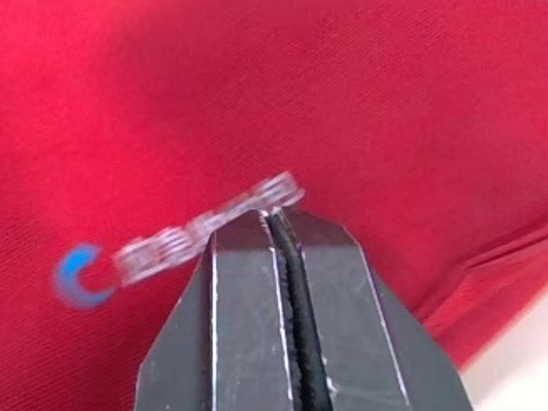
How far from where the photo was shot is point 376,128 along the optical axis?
109 millimetres

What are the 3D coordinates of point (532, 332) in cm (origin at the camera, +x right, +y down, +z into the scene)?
(4.7, 2.3, 12.6)

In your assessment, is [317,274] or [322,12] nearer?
[317,274]

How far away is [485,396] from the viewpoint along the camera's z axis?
118 millimetres

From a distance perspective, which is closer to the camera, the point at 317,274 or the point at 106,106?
the point at 317,274

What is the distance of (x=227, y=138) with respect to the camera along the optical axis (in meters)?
0.109

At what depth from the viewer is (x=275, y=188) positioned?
0.105 m

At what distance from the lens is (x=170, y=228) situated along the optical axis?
10.2cm

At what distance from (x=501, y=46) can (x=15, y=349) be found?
9.2cm

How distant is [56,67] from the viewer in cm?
11.3

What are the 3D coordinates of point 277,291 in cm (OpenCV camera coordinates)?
(0.0, 0.9, 7.1)

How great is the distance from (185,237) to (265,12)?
0.147 ft

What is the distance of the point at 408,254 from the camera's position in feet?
0.333

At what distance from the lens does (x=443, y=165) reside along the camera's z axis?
0.106m

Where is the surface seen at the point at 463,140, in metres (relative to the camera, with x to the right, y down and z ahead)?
(0.030, -0.010, 0.107)

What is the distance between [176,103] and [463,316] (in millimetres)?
58

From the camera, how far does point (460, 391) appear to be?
65 millimetres

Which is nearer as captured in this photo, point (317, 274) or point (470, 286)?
point (317, 274)

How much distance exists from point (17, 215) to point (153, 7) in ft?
0.151

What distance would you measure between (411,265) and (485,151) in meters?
0.022

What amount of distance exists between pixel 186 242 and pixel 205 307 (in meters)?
0.033
